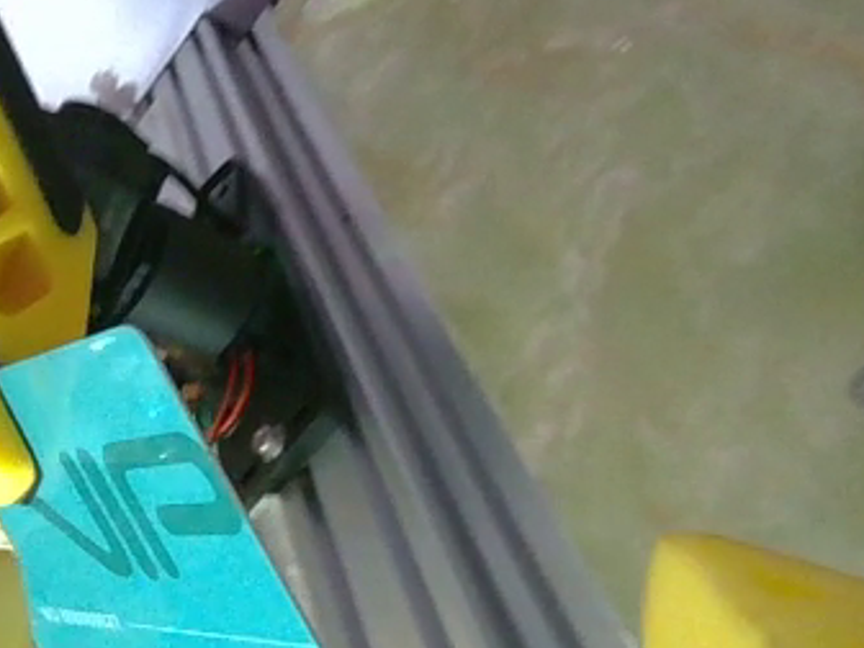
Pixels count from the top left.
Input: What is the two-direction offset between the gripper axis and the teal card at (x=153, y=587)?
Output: Left 2.4 centimeters, down 3.0 centimeters
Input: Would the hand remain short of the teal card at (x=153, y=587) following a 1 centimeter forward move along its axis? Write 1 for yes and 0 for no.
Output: 1
